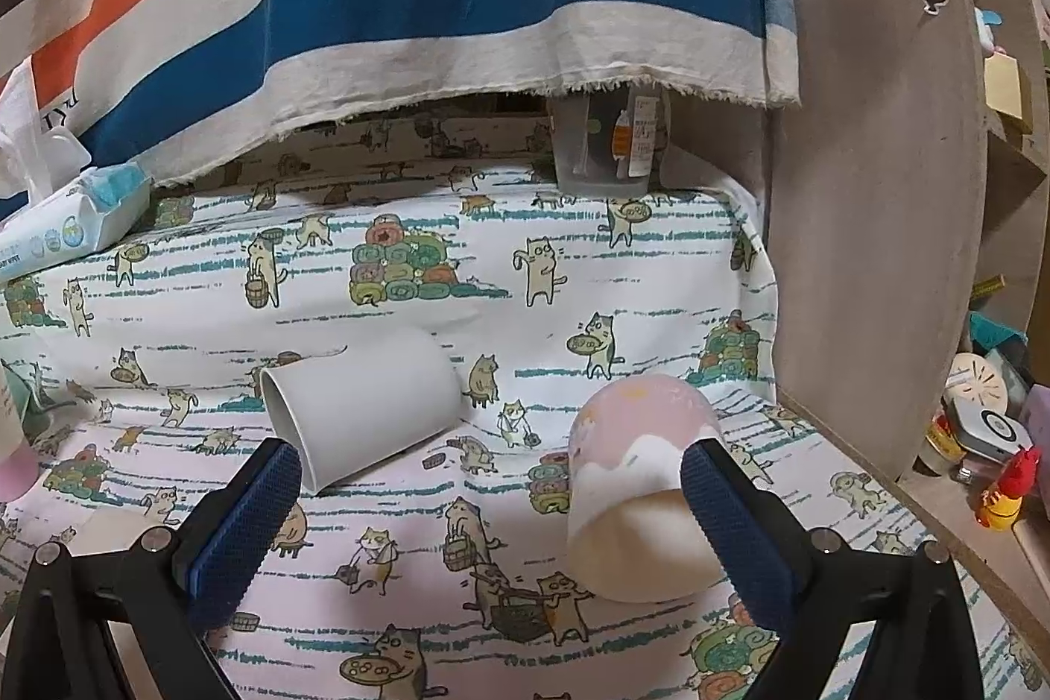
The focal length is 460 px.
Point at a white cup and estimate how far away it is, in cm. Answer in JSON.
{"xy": [349, 409], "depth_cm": 23.8}
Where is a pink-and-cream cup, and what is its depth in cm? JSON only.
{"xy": [610, 443], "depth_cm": 18.5}
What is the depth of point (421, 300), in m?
0.316
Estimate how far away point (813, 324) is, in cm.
29.4
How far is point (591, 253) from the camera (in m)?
0.330
